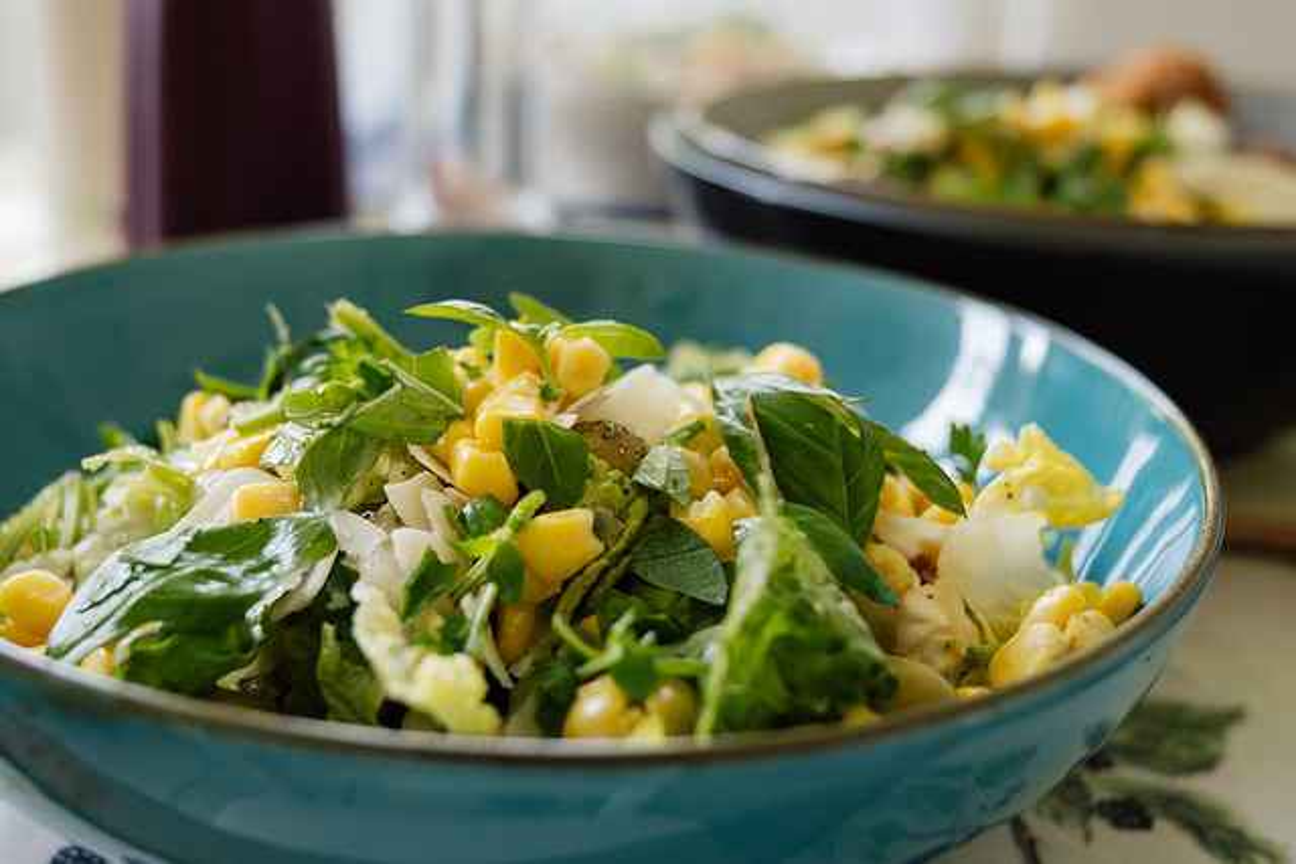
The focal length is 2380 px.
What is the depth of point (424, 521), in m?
0.335
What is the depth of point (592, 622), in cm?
32.2
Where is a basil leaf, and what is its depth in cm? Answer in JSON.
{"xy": [191, 599], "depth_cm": 31.1}
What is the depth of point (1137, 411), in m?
0.391
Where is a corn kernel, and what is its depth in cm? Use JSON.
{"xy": [559, 545], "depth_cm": 32.2}
